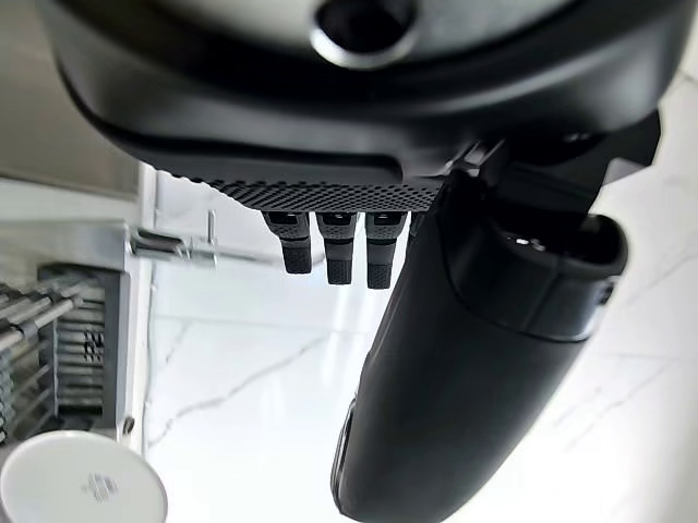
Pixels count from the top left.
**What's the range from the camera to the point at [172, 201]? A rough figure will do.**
21 inches

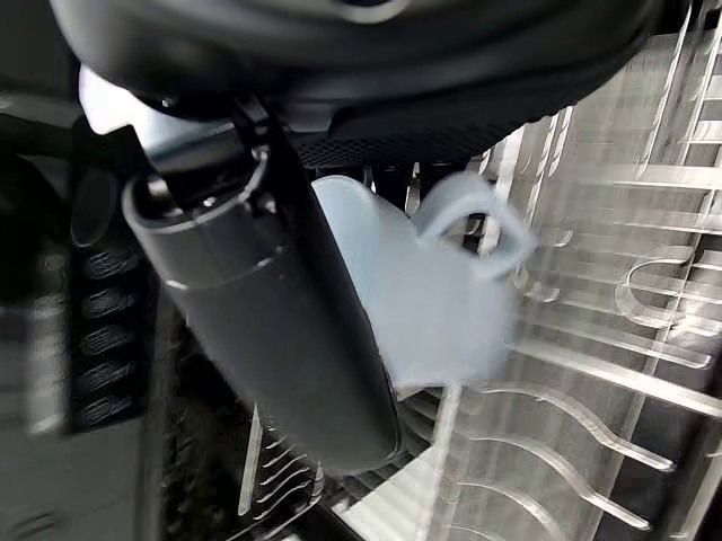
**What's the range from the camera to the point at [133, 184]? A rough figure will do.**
2 inches

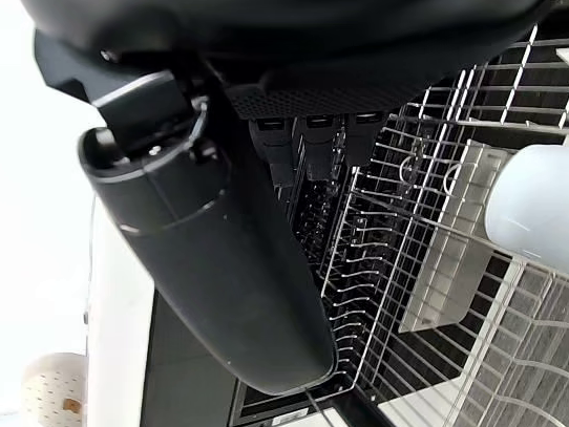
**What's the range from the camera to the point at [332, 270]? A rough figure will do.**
16 inches

